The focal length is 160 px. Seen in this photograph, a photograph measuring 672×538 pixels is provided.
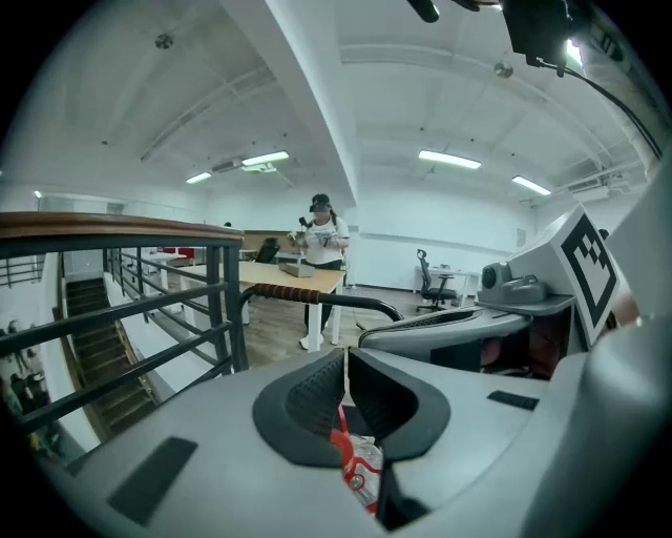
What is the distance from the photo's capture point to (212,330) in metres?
0.517

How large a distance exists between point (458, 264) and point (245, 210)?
6807 millimetres

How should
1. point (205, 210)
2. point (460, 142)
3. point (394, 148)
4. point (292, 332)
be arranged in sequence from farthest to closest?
point (205, 210), point (394, 148), point (460, 142), point (292, 332)

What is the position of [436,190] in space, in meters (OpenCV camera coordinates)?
(2.534, -2.100, 3.628)

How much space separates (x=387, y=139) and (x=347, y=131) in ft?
3.862

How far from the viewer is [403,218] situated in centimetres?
392.4

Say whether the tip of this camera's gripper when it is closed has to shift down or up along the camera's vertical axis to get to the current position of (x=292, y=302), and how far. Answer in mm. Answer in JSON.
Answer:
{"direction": "down", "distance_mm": 527}

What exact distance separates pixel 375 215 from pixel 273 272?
3554mm

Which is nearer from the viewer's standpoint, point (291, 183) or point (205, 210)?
point (291, 183)

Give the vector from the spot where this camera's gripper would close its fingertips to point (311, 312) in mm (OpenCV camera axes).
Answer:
(-157, 164, 667)

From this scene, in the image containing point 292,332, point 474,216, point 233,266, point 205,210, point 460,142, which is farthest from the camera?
point 205,210

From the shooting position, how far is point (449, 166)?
9.876 feet

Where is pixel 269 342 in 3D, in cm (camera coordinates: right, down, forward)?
(-73.4, 74.6, 146.9)

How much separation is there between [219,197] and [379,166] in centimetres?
572.9

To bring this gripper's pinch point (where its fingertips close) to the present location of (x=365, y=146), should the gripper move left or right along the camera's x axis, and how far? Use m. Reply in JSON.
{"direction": "right", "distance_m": 0.554}

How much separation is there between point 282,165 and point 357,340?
4541mm

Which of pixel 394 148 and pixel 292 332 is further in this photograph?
pixel 394 148

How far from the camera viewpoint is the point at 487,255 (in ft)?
11.517

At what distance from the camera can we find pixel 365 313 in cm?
247.4

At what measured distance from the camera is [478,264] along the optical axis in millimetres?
3616

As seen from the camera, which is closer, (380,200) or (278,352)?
(278,352)

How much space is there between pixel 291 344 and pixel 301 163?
4409mm

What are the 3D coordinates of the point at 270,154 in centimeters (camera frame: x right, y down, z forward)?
(-151.1, -245.0, 281.4)

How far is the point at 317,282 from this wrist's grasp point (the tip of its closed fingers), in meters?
0.885

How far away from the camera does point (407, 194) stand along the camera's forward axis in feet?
12.503

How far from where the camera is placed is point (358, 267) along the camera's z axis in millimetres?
4375

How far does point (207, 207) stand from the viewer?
16.326 ft
